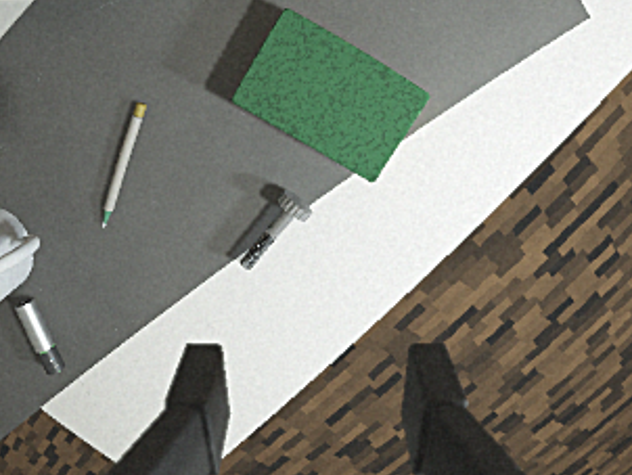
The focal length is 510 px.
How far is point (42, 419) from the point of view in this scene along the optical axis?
1.325 meters

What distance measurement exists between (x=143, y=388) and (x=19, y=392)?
5.26 inches

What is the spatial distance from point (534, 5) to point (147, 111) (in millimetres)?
270

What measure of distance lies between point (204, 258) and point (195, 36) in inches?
6.09

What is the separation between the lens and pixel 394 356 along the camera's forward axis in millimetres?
1222

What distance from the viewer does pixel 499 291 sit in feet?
3.808

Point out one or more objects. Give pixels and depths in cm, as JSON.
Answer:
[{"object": "sponge", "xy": [329, 95], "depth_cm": 29.4}, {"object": "bolt", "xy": [289, 212], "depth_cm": 32.2}, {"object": "pen", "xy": [122, 160], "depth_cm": 32.8}, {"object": "battery", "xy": [40, 335], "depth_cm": 36.6}]

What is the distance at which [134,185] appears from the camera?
341 millimetres

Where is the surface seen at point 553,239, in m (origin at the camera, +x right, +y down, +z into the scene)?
(0.562, -0.001, 1.115)

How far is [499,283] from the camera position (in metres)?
1.154

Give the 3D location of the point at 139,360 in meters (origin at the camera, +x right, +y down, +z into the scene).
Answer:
(-0.145, 0.099, 0.389)

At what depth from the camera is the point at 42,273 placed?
0.364 metres

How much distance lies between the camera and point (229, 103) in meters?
0.323

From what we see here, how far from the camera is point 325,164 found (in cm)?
33.5
